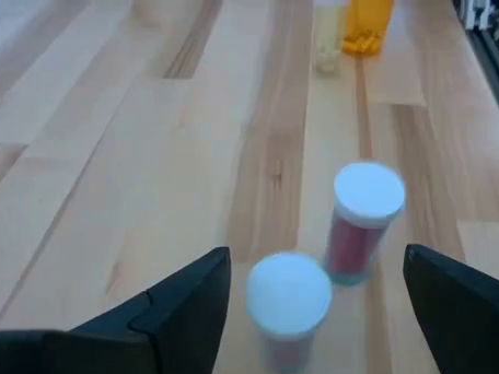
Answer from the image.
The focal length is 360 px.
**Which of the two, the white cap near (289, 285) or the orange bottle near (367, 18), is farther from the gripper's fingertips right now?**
orange bottle

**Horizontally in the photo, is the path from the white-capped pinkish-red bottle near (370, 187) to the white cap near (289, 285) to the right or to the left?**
left

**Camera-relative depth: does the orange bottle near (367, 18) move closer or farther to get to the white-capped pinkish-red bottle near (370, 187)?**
closer

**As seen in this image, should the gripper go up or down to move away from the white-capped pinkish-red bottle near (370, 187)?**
down

